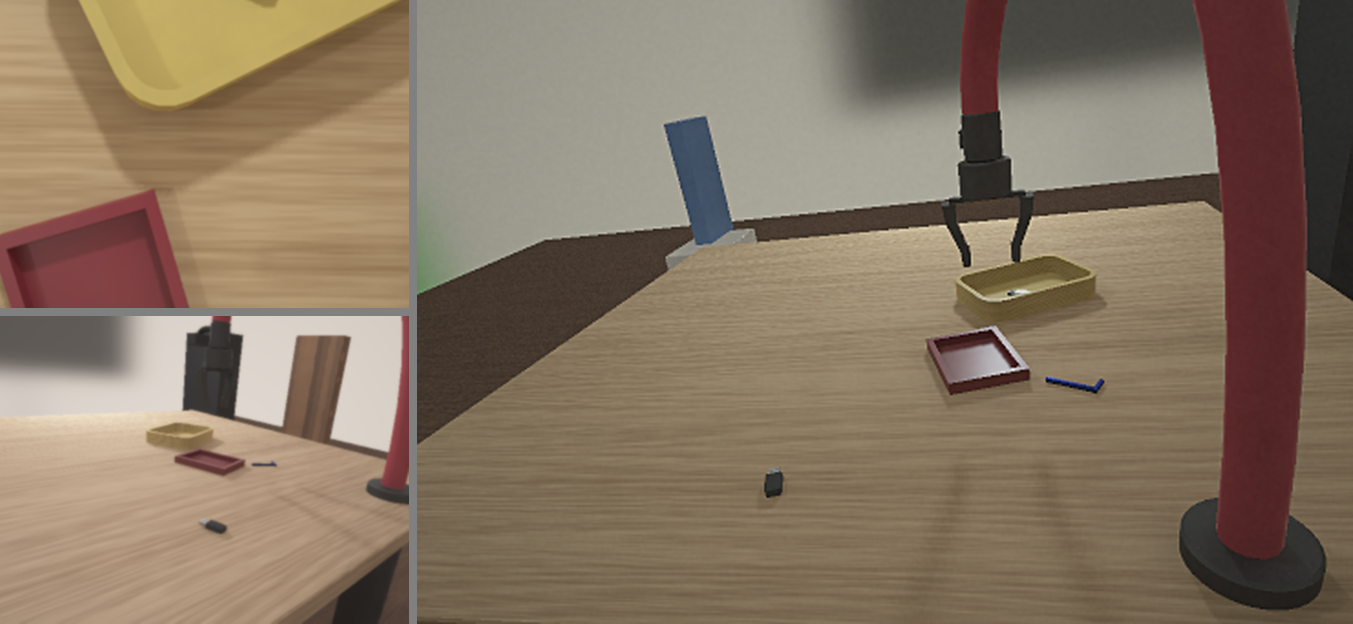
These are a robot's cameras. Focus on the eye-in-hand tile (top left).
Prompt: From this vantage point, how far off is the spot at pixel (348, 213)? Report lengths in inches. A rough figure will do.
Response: Roughly 11 inches.

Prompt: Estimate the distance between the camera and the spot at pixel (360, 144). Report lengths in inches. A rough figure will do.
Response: I'd estimate 11 inches.

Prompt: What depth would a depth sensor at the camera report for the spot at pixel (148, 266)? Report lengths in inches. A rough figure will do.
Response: It's 10 inches away.

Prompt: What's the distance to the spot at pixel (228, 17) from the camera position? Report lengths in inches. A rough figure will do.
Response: The depth is 10 inches.

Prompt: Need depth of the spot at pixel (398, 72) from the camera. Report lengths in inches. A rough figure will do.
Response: Roughly 11 inches from the viewpoint.

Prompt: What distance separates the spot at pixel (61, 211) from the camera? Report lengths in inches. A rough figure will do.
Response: 10 inches or so.

